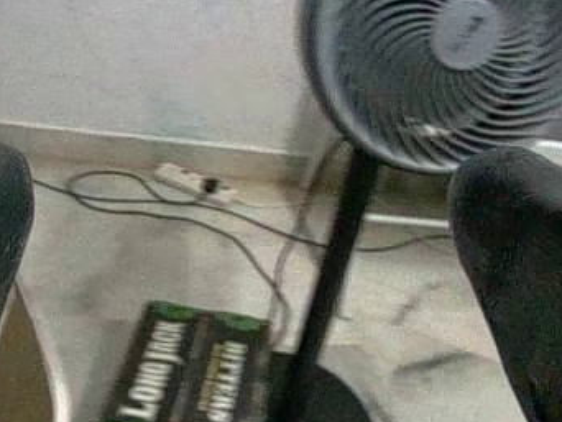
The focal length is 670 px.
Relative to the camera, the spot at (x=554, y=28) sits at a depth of 23.0 in.
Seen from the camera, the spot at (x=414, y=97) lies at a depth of 23.1 in.
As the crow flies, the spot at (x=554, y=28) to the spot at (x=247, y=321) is 22.0 in.
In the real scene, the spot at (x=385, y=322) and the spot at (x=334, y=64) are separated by 29.8 in, point to point.
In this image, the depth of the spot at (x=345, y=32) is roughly 21.6 in.
